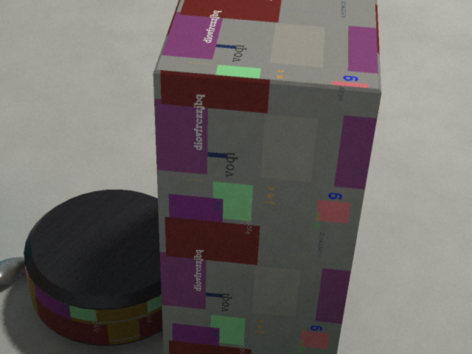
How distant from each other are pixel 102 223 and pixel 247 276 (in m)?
0.167

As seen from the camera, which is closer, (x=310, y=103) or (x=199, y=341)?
(x=310, y=103)

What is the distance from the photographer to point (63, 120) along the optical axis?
1.806 ft

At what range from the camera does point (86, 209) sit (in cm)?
43.1

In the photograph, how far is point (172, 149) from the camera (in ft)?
0.795

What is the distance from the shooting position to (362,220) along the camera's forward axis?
483mm

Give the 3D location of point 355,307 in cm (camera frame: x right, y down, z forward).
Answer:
(6.2, 6.8, 43.1)

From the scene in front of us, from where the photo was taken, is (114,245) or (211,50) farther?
(114,245)

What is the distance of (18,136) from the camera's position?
0.535 meters

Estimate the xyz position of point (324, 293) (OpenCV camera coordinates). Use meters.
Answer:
(0.029, 0.039, 0.274)

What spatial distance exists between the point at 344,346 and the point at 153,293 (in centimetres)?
9.9

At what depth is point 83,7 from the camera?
26.47 inches

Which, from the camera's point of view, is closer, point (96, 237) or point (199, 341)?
point (199, 341)

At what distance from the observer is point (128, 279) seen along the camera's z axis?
393 millimetres

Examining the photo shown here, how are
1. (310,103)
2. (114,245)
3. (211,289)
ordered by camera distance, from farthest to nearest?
(114,245) > (211,289) > (310,103)

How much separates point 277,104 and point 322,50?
2.3 centimetres

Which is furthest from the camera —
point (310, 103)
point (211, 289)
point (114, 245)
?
point (114, 245)

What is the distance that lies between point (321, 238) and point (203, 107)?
0.059 m

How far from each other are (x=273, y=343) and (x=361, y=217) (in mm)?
205

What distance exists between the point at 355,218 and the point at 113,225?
19.8cm

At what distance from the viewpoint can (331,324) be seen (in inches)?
11.13

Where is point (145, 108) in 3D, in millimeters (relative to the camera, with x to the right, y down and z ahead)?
(-62, -47, 564)

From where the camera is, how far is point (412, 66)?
2.024 feet
